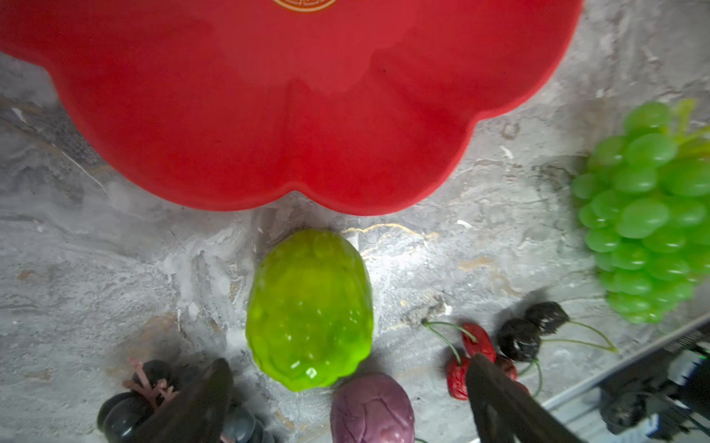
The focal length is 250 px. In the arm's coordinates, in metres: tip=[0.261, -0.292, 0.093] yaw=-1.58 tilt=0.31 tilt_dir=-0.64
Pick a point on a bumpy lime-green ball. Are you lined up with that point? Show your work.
Bumpy lime-green ball: pixel (309, 311)
Where the gripper would land: (340, 349)
Offset right in the image: about -0.012 m
Offset up in the image: about 0.017 m
Image right, in the arm's axes = (cos(yaw), sin(yaw)) = (cos(-1.58), sin(-1.58)) = (-0.009, -1.000)
Image up, in the arm's axes = (-sin(yaw), cos(yaw)) = (1.000, -0.009)
Move = offset right * image right + offset up * image up = -0.012 * (-0.009, -1.000) + 0.017 * (1.000, -0.009) = (0.017, 0.012) m
Target = tip + move = (0.261, -0.292) + (0.017, 0.012) = (0.278, -0.280) m
Length of the move = sqrt(0.017^2 + 0.012^2) = 0.021 m
Lined up (within 0.02 m)? 0.021 >= 0.02, so no
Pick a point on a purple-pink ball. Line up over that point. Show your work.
Purple-pink ball: pixel (371, 411)
Where the gripper would land: (340, 349)
Offset right in the image: about 0.025 m
Offset up in the image: about -0.068 m
Image right, in the arm's axes = (cos(yaw), sin(yaw)) = (cos(-1.58), sin(-1.58)) = (-0.009, -1.000)
Image up, in the arm's axes = (-sin(yaw), cos(yaw)) = (1.000, -0.009)
Move = offset right * image right + offset up * image up = 0.025 * (-0.009, -1.000) + (-0.068) * (1.000, -0.009) = (-0.068, -0.024) m
Target = tip + move = (0.261, -0.292) + (-0.068, -0.024) = (0.193, -0.316) m
Length of the move = sqrt((-0.068)^2 + (-0.024)^2) = 0.072 m
Lined up to begin with (within 0.02 m)? 0.072 >= 0.02, so no
